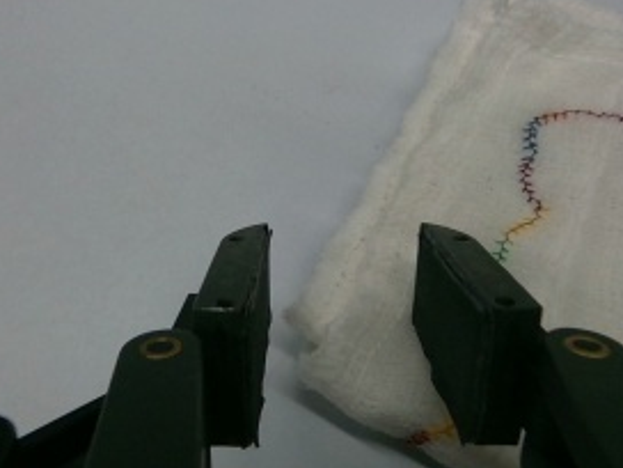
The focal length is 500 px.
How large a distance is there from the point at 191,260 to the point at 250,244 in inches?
2.02

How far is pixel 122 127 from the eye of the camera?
163 mm

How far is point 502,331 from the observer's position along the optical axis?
0.070 meters

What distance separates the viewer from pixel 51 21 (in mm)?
193

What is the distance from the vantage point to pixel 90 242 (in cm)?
14.2

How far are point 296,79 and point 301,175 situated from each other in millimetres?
40

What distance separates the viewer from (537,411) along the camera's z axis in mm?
70

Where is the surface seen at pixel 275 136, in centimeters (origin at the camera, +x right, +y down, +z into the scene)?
(-1.1, -3.1, 15.7)

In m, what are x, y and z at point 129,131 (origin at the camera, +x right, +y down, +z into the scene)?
(-0.060, -0.034, 0.162)

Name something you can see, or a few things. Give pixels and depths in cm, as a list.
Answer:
- cloth (621, 232): 11.2 cm

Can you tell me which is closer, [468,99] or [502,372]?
[502,372]

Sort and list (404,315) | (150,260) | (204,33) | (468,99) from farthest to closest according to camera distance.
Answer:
(204,33) > (468,99) > (150,260) > (404,315)

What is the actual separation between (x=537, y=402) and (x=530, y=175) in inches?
3.02

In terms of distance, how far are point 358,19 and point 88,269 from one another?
126 mm

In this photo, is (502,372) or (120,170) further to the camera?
(120,170)

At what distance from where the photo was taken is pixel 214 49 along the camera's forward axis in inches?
7.03

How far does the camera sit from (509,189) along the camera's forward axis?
129mm

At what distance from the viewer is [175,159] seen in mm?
155
